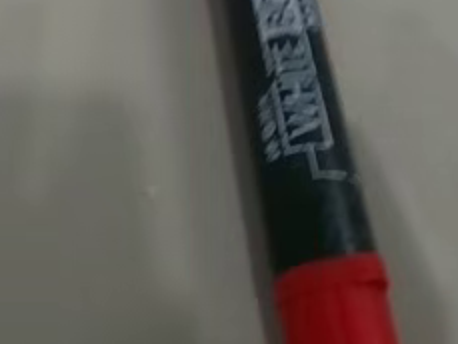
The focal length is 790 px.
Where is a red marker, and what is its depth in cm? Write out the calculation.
Position in the image: (331, 273)
Opposite edges: (261, 193), (357, 174)
Size in the image = √((357 - 261)² + (193 - 174)²) = 98 px
True size ≈ 1.6 cm
Distance = focal length · true size / size in the image = 790 · 1.6 / 98 = 12.9 cm
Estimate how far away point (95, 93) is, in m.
0.156
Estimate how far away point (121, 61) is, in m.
0.161
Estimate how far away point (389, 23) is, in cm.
16.2
